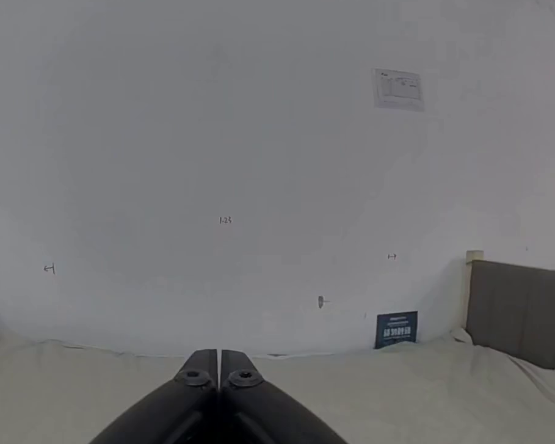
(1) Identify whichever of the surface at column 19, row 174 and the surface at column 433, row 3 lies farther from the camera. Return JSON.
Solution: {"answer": "surface at column 433, row 3"}
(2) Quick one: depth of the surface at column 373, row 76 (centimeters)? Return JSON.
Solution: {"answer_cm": 124}
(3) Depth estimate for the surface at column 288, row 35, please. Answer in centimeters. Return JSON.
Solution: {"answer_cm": 119}
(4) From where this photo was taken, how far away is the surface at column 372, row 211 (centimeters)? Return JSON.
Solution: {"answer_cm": 124}
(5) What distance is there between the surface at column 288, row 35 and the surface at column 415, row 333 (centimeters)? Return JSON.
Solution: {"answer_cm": 124}
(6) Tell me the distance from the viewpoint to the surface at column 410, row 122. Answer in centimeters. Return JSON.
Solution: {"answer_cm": 127}
